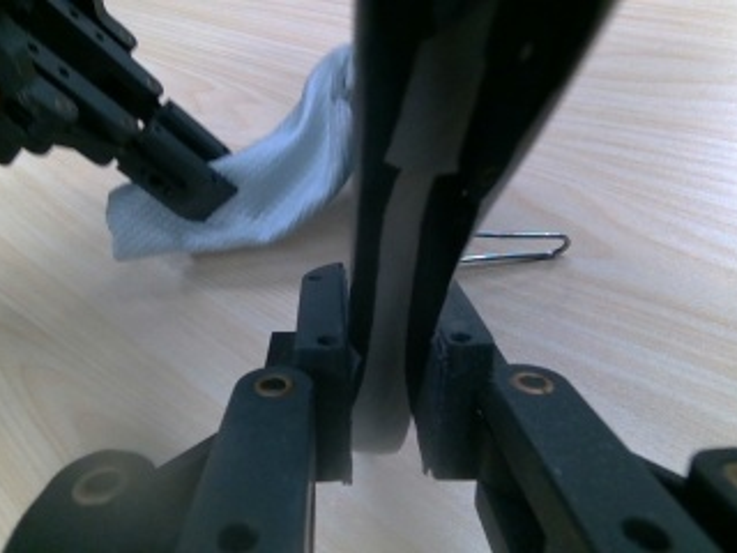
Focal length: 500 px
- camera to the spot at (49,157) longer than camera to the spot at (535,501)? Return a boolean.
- true
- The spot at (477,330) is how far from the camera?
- about 8.0 centimeters
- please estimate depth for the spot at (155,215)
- about 19.7 centimeters
